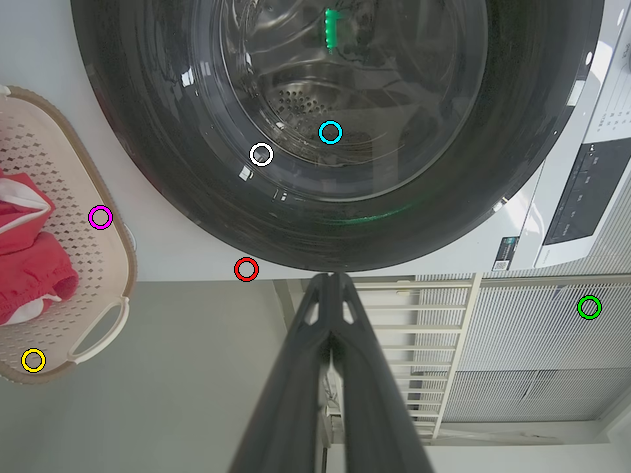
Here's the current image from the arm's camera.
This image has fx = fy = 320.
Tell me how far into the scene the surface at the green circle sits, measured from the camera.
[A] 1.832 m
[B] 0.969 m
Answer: [A] 1.832 m
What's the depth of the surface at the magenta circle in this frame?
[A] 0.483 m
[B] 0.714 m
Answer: [A] 0.483 m
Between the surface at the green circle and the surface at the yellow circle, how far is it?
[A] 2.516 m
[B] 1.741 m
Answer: [A] 2.516 m
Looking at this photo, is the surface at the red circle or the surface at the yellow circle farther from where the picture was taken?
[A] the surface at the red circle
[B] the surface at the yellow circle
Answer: [A] the surface at the red circle
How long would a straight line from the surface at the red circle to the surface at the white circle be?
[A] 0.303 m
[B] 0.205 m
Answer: [B] 0.205 m
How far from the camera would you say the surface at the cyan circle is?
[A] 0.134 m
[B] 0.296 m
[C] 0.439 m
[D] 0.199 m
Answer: [C] 0.439 m
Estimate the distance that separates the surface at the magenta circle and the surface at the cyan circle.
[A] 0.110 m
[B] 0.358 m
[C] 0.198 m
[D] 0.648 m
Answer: [B] 0.358 m
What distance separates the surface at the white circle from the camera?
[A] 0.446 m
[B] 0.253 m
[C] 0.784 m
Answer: [A] 0.446 m
